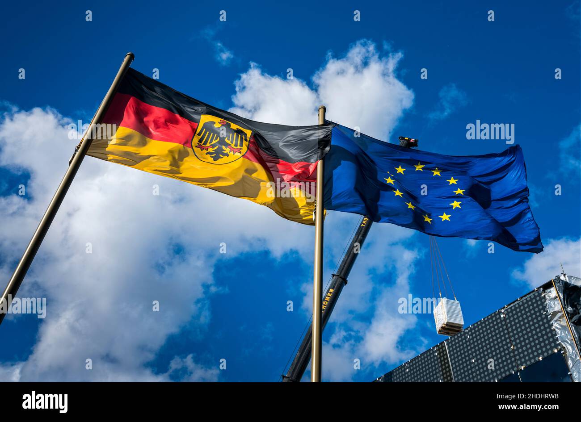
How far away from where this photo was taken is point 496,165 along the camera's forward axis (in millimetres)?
14898

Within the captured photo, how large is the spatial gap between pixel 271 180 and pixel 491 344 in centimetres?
809

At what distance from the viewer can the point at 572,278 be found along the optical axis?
1331 cm

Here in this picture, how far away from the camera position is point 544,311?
522 inches

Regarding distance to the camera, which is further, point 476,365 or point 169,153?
point 476,365

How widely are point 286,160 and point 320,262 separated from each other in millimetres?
3690

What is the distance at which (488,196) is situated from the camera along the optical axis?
14.2 m

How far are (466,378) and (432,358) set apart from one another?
1.72 metres

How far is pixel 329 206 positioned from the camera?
1156 centimetres

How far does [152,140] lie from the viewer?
11219 mm

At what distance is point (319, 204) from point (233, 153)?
9.82ft

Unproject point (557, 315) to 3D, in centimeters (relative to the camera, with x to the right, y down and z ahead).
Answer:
(667, 262, 1287)

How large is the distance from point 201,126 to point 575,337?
10.2 m

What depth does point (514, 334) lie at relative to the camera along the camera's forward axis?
45.8ft

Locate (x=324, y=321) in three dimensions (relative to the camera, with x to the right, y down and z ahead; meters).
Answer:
(1.22, 3.96, 18.41)

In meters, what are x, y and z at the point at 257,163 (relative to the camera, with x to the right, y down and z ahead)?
(-0.75, -1.09, 11.78)

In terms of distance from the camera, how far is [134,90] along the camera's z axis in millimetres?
11461

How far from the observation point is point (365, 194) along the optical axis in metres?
12.1

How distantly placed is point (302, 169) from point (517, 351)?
301 inches
